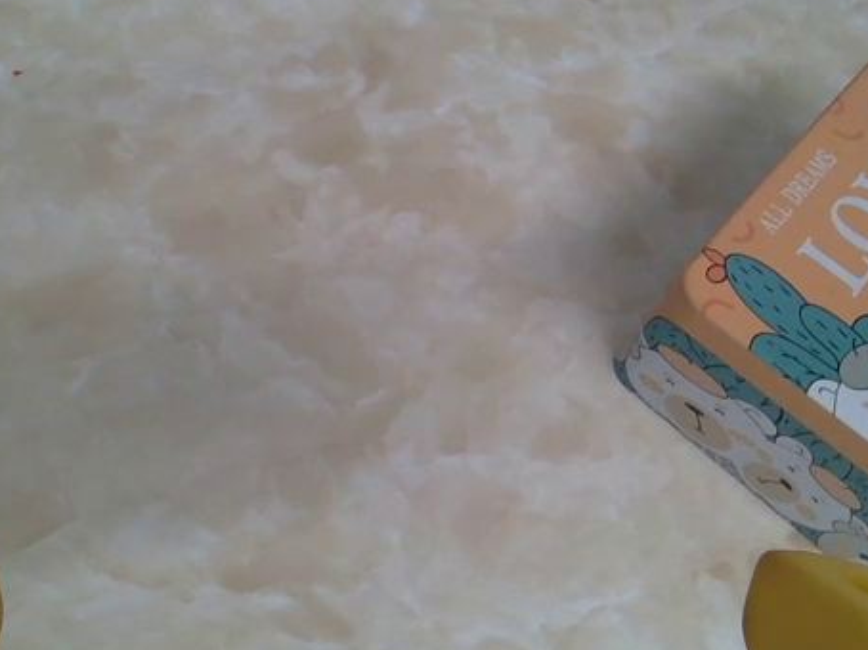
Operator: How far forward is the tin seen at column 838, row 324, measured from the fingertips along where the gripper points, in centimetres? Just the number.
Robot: 15.7
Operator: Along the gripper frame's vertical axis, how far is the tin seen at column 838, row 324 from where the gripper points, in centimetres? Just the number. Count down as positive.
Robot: 4.2
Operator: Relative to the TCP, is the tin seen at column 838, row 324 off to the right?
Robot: yes
